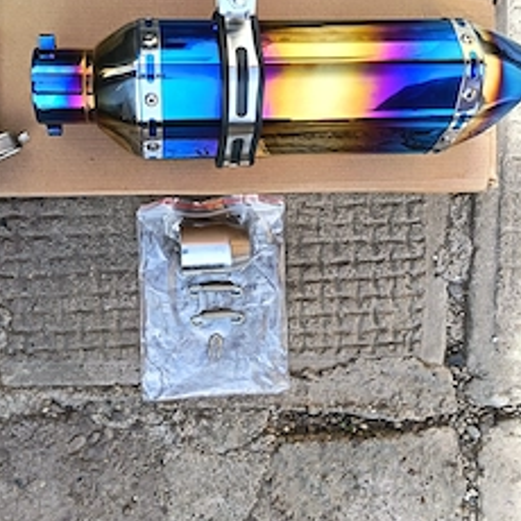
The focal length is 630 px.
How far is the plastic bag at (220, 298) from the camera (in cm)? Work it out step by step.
Endpoints: (211, 198), (211, 397)
True size ≈ 19.3 cm
Apparent size = 397 − 198 = 199 px
Distance = focal length × true size ÷ apparent size = 630 × 19.3 ÷ 199 = 61.1 cm
